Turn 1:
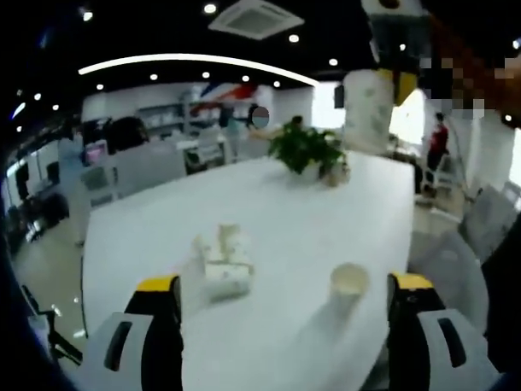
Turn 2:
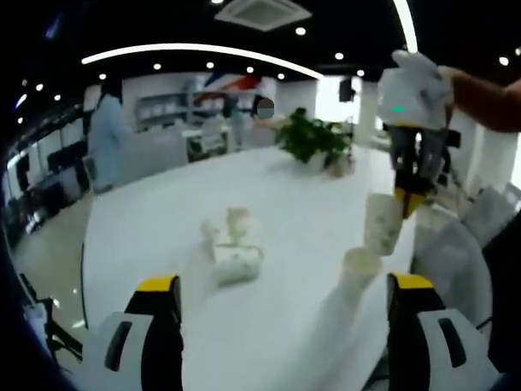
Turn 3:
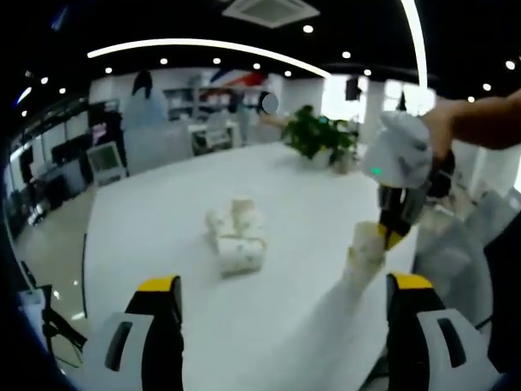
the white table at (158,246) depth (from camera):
39.6cm
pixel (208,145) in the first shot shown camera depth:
287.9cm
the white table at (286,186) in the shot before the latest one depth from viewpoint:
75.4cm
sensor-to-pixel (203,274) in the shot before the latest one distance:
34.8cm
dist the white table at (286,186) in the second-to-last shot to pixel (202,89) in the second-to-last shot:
517.8cm
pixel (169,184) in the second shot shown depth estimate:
80.1cm
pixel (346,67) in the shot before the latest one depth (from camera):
400.3cm
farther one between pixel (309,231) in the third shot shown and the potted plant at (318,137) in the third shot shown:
The potted plant at (318,137) in the third shot shown
